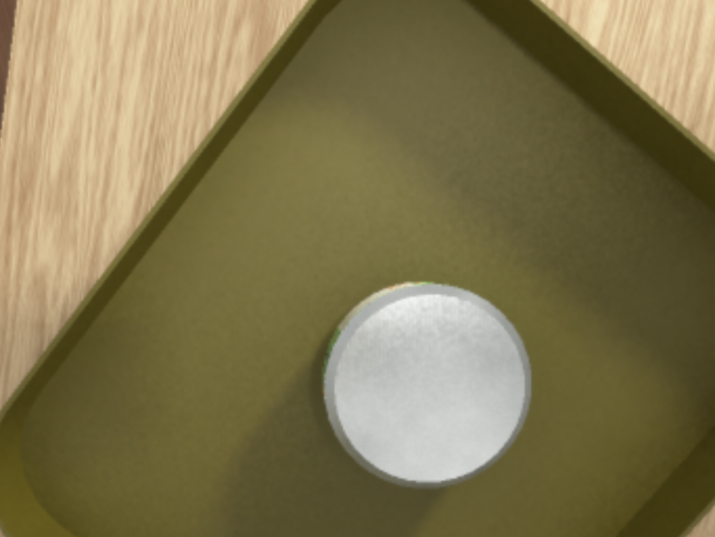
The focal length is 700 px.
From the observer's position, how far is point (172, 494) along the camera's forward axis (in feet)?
1.00

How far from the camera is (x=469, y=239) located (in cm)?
31.6

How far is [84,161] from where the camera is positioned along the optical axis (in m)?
0.31

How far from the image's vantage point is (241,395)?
0.31 metres

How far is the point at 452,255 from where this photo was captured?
316mm
